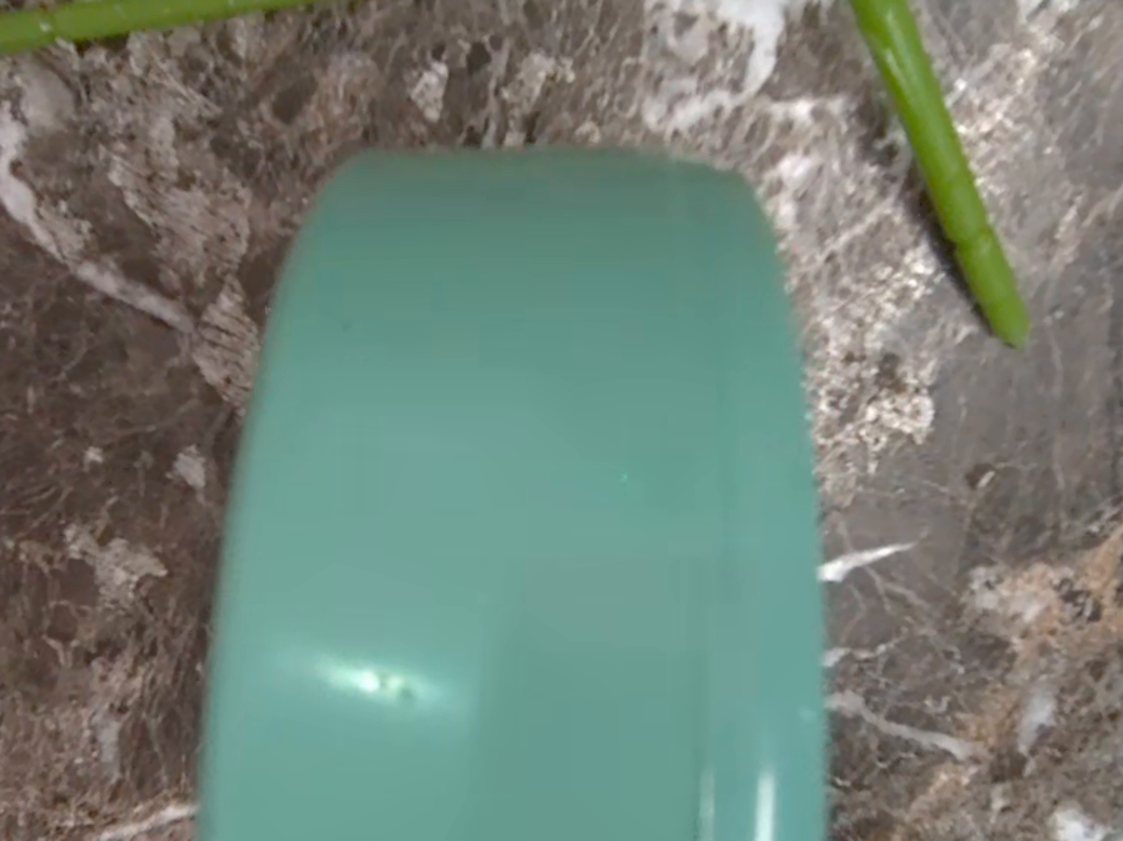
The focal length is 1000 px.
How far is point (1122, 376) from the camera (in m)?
0.170
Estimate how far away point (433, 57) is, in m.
0.153
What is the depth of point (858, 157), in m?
0.157
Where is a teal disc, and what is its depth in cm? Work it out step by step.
Position in the image: (513, 658)
Opposite edges: (200, 785), (825, 798)
Size in pixels = sqrt((825 - 200)**2 + (798 - 785)**2) = 625 px
Actual size ~ 3.7 cm
Distance from the camera = focal length * actual size / size in pixels = 1000 * 3.7 / 625 = 5.9 cm
